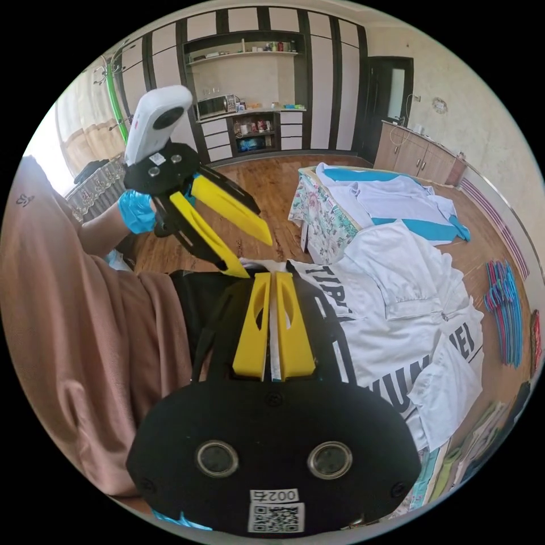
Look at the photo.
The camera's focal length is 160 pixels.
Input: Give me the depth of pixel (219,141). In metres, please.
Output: 1.808
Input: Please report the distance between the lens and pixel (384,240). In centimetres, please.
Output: 37.2
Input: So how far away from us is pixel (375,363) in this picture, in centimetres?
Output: 22.3
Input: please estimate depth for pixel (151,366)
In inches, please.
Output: 5.5
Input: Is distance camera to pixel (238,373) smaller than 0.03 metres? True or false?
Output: false
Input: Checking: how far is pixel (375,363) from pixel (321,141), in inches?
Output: 124.3
